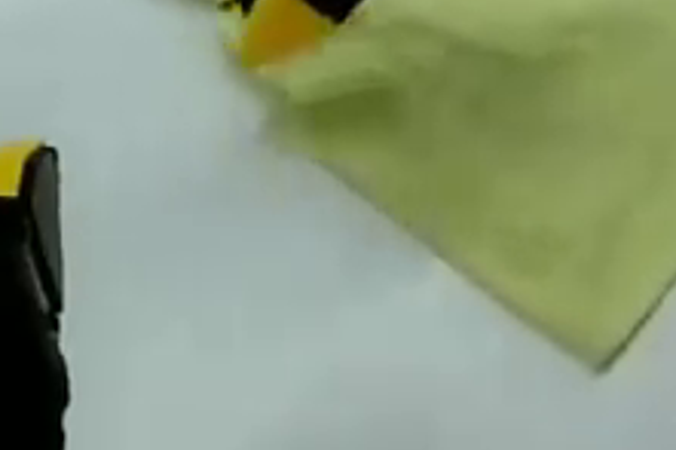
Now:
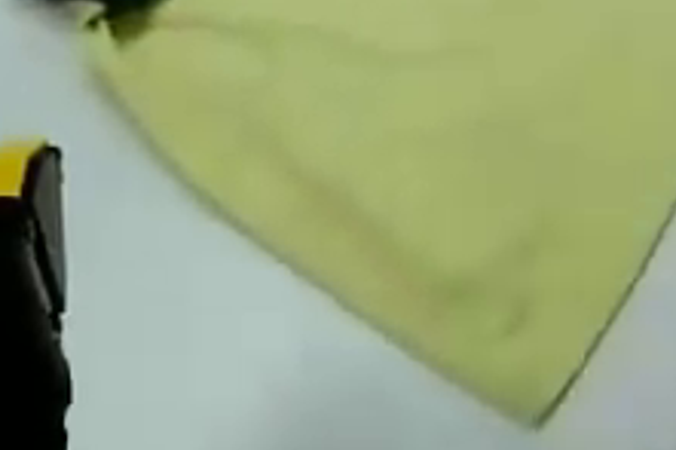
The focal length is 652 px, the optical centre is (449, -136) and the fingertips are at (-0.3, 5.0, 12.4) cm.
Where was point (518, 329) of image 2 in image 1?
[582, 289]
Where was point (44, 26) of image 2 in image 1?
[177, 3]
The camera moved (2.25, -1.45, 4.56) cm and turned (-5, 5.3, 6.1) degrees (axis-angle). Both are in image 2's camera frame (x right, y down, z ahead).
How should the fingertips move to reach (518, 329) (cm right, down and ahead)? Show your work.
Match in image 1: (582, 289)
Lens distortion: too large to triangulate
Estimated depth ~ 16.9 cm
Right of the camera ~ 2.2 cm
Down from the camera ~ 14.9 cm
From the fingertips = (right, down, depth) - fingertips = (2.2, 14.9, 16.9) - (-0.3, 5.0, 12.4) = (2.5, 9.9, 4.5) cm
Between the fingers? no
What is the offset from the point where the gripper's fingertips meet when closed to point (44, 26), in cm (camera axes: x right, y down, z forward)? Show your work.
Match in image 1: (177, 3)
Lens distortion: too large to triangulate
Estimated depth ~ 26.6 cm
Right of the camera ~ -19.8 cm
Down from the camera ~ 7.9 cm
From the fingertips = (right, down, depth) - fingertips = (-19.8, 7.9, 26.6) - (-0.3, 5.0, 12.4) = (-19.5, 2.9, 14.2) cm
Between the fingers? no
